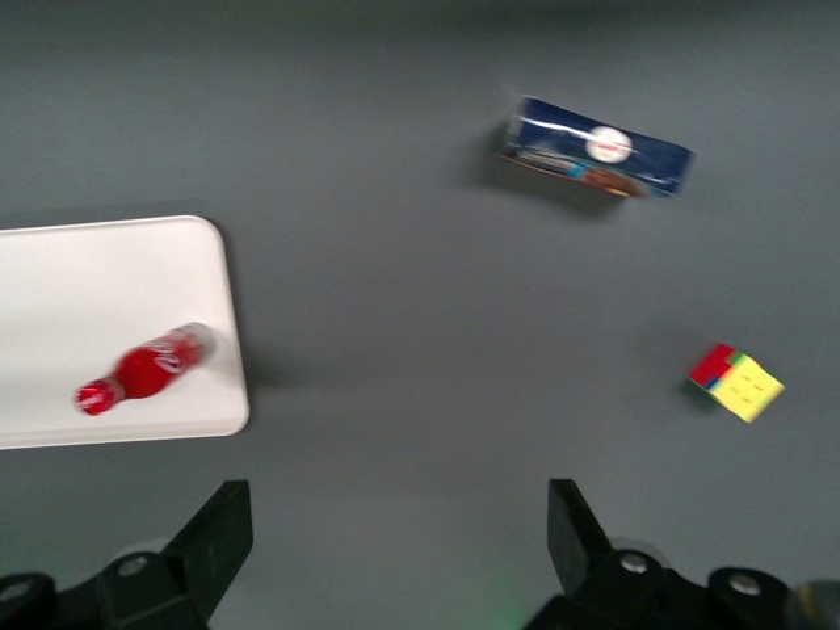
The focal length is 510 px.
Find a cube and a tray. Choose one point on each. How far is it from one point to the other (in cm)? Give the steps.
Cube: at (736, 382), depth ≈ 54.9 cm
Tray: at (92, 288), depth ≈ 59.2 cm
Offset across the image ≈ 74.2 cm
Depth offset = 59.2 − 54.9 = 4.3 cm
Straight-line distance = √(offset across the image² + depth offset²) = √(74.2² + 4.3²) = 74.3 cm
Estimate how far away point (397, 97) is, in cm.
54.5
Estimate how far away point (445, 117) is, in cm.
54.9
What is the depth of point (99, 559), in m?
0.671
